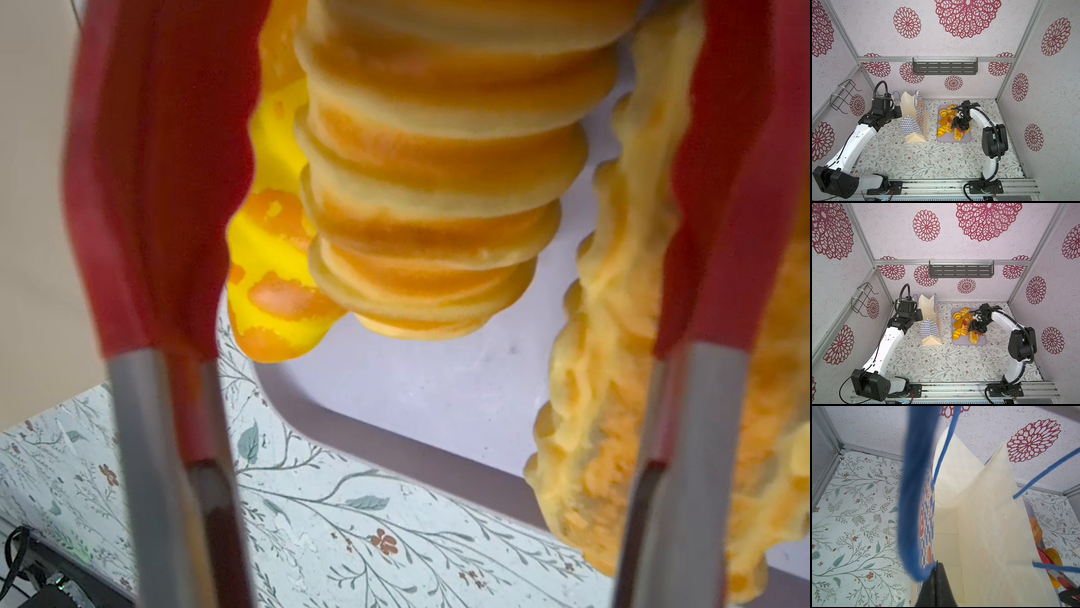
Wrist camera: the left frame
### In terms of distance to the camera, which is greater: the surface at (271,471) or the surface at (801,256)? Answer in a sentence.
It would be the surface at (271,471).

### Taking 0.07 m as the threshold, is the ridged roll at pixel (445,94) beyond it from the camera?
yep

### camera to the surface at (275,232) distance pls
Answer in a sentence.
I'd say 0.166 m.

